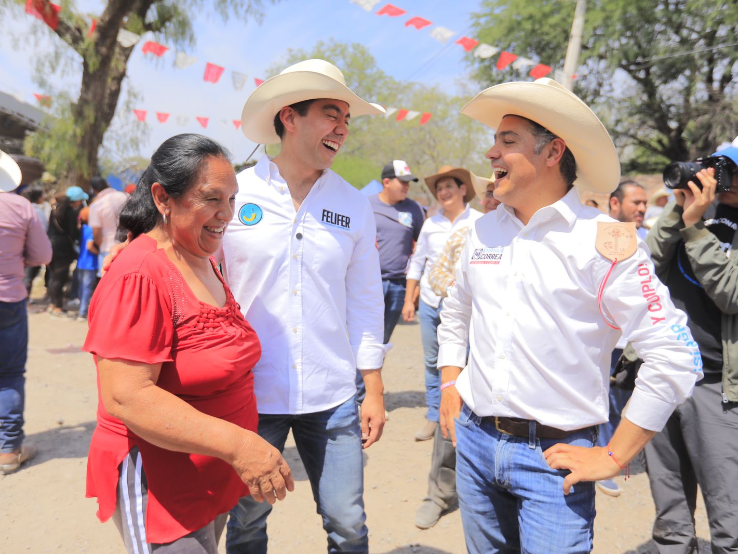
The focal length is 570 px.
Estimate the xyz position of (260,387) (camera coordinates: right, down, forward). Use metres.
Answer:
(-0.44, 0.44, 2.31)

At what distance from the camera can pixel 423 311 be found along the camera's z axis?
516 cm

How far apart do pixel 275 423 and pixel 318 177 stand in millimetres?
1055

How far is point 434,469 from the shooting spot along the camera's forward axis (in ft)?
12.4

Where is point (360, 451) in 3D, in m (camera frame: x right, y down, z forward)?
(-0.03, 0.73, 2.41)

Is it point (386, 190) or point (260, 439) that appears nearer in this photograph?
point (260, 439)

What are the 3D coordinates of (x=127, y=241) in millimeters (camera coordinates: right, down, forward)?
(-845, -125, 2009)

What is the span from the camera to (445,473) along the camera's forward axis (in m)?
3.71

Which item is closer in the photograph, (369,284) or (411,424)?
(369,284)

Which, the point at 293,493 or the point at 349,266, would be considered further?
the point at 293,493

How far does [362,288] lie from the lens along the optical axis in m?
2.57

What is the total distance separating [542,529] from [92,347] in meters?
1.45

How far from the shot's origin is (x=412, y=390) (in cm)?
666

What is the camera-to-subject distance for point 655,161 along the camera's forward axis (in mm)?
20411

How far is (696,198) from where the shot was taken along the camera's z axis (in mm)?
2346

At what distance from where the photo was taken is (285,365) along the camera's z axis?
7.59 ft

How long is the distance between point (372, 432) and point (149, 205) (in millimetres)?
1325

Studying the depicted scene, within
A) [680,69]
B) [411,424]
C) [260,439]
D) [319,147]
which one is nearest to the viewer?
[260,439]

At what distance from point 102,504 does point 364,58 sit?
126 feet

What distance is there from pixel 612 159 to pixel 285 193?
1249mm

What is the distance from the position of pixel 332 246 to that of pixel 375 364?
562 mm

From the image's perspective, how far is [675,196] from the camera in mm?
2505

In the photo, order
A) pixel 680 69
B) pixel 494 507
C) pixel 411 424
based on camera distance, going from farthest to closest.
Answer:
pixel 680 69, pixel 411 424, pixel 494 507
